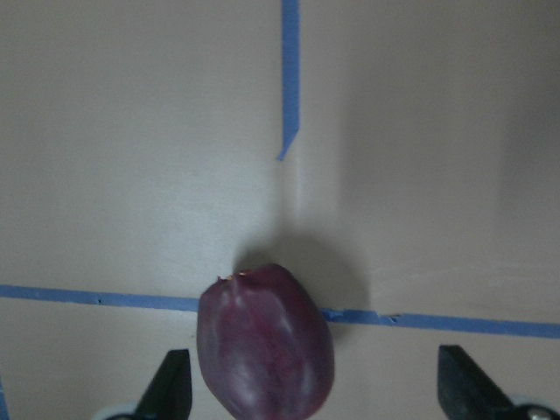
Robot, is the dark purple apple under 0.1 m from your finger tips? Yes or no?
Yes
